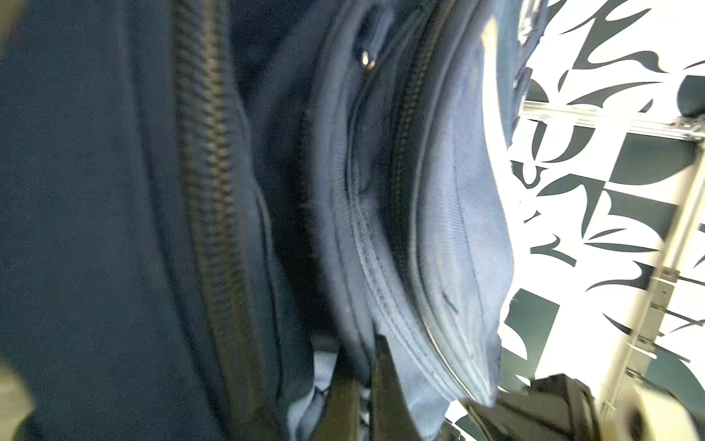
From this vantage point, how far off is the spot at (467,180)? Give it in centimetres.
~9.5 centimetres.
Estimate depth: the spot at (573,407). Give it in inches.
~7.4 inches.
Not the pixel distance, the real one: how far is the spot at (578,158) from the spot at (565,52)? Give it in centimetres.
~28.6 centimetres.
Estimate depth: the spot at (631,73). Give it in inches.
~21.0 inches.
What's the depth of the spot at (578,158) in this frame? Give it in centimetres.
~68.4 centimetres.
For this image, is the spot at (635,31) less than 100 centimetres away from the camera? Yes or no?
Yes.
